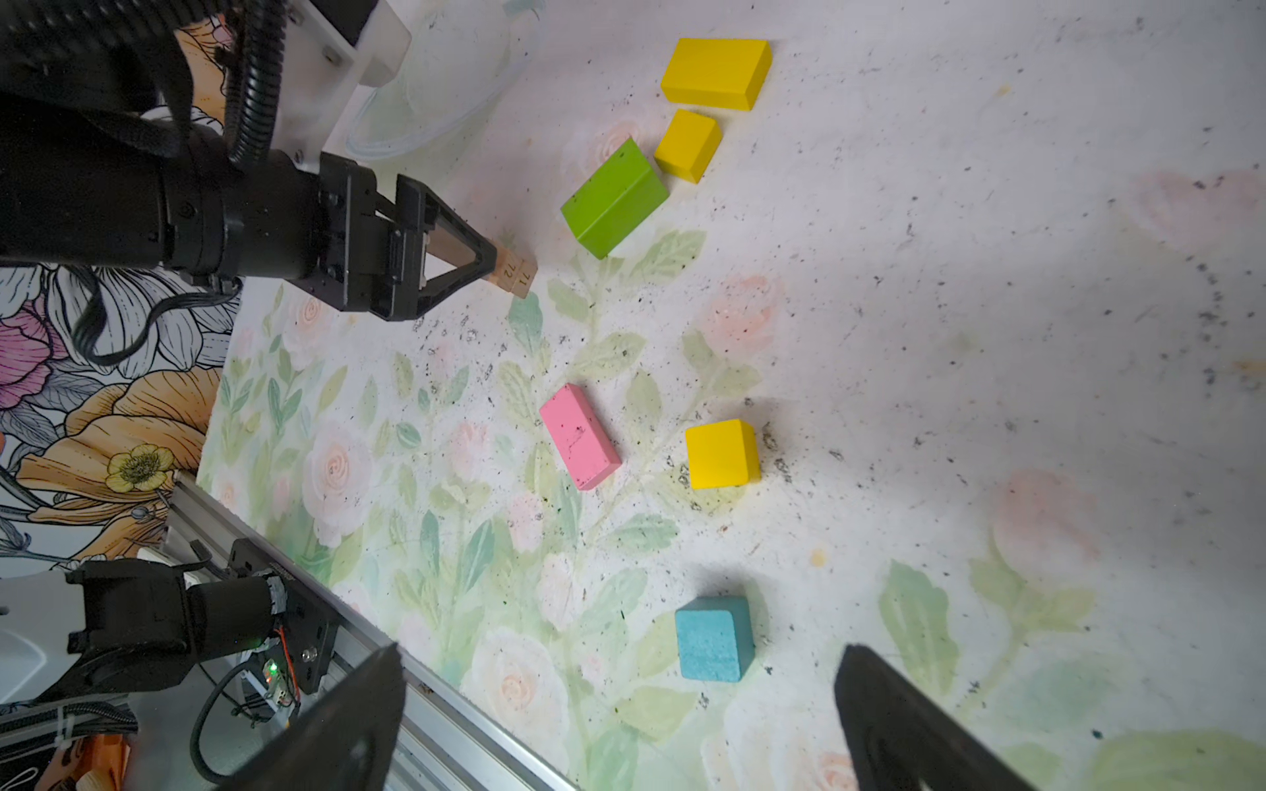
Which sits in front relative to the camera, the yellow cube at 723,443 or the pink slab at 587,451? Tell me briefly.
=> Going with the yellow cube.
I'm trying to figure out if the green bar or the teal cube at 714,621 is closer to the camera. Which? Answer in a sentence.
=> The nearer one is the teal cube.
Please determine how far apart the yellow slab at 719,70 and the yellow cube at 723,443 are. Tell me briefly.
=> Just about 210 mm.
